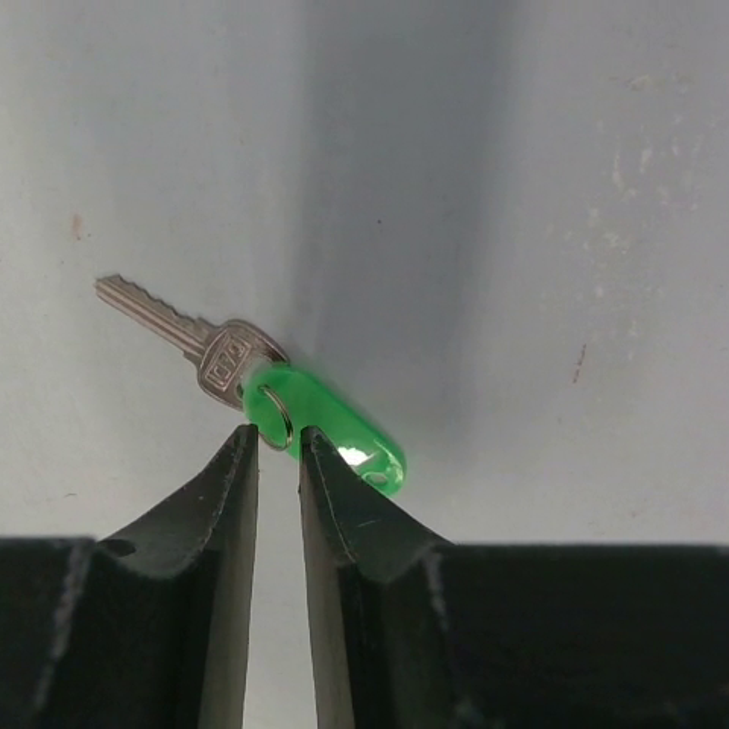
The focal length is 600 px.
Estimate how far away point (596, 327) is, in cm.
12.1
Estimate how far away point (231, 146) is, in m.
0.125
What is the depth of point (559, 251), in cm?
11.5
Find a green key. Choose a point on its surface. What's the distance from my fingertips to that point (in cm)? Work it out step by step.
Where the fingertips would meet: at (278, 435), depth ≈ 14.9 cm
Green key: at (284, 398), depth ≈ 15.0 cm
Forward = object depth − fingertip depth = 15.0 − 14.9 = 0.1 cm
Right of the fingertips ≈ 0.2 cm
Down from the fingertips ≈ -0.9 cm
Distance = √(forward² + right² + down²) = √(0.1² + 0.2² + (-0.9)²) = 0.9 cm
